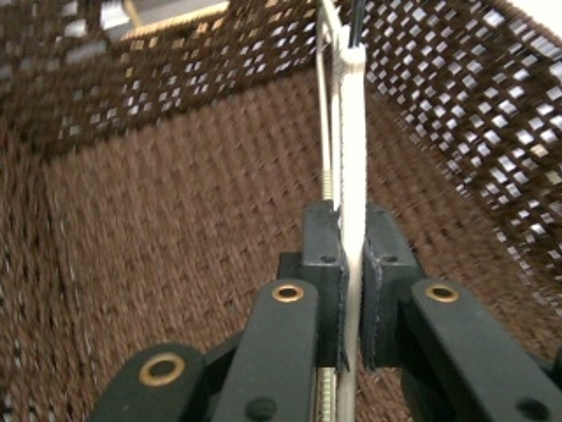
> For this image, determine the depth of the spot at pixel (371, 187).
roughly 256 mm
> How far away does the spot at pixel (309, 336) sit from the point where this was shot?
roughly 61 mm
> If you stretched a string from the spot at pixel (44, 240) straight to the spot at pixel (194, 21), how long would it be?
roughly 168 mm
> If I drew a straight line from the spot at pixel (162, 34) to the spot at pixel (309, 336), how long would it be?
roughly 251 mm
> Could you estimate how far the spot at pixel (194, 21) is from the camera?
roughly 256 mm
